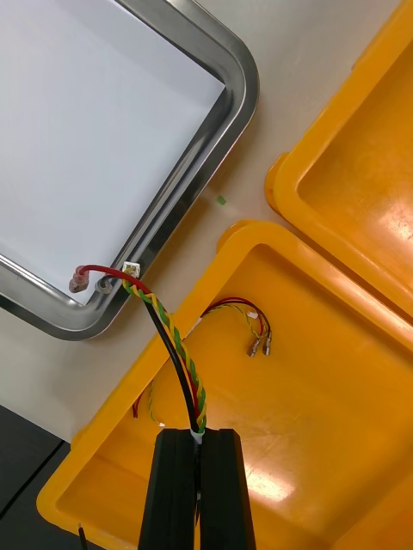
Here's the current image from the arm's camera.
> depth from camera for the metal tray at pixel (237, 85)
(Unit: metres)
0.234
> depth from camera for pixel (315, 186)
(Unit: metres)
0.273
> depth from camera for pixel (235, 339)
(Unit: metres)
0.307
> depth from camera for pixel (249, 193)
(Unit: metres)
0.277
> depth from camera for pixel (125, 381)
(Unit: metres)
0.247
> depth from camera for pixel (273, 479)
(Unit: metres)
0.354
